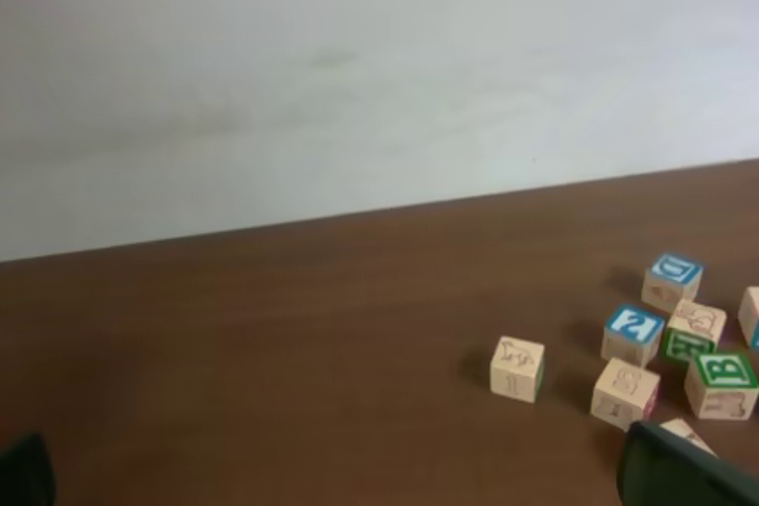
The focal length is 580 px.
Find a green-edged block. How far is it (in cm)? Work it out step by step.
Pixel: (724, 367)
Edge pixels: (699, 370), (750, 370)
Size in pixels = 750 - 699 = 51 px
True size ≈ 3.0 cm
Distance = focal length · true size / size in pixels = 580 · 3.0 / 51 = 34.1 cm
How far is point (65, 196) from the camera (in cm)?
62.5
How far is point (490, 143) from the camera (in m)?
0.58
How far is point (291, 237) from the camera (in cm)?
61.7
